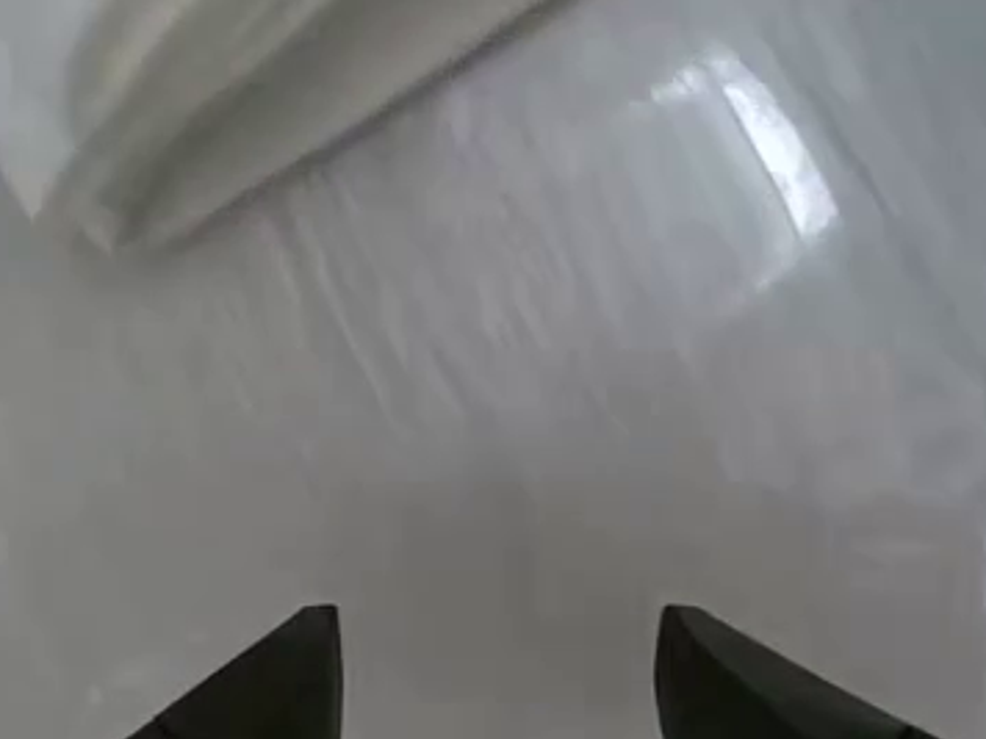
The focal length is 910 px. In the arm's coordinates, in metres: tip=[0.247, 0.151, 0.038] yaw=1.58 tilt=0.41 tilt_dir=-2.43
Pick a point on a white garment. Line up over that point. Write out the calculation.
White garment: pixel (145, 101)
Going straight down, the gripper lands at: (543, 602)
Gap right in the image ≈ -0.066 m
Gap up in the image ≈ 0.083 m
Image right, in the arm's axes = (cos(yaw), sin(yaw)) = (cos(1.58), sin(1.58)) = (-0.009, 1.000)
Image up, in the arm's axes = (-sin(yaw), cos(yaw)) = (-1.000, -0.009)
Move = gap right · image right + gap up · image up = -0.066 · (-0.009, 1.000) + 0.083 · (-1.000, -0.009) = (-0.082, -0.067) m
New position = tip + move = (0.247, 0.151) + (-0.082, -0.067) = (0.165, 0.084) m
Distance to move = √((-0.082)² + (-0.067)²) = 0.106 m
Lined up already (within 0.02 m)? 0.106 ≥ 0.02, so no
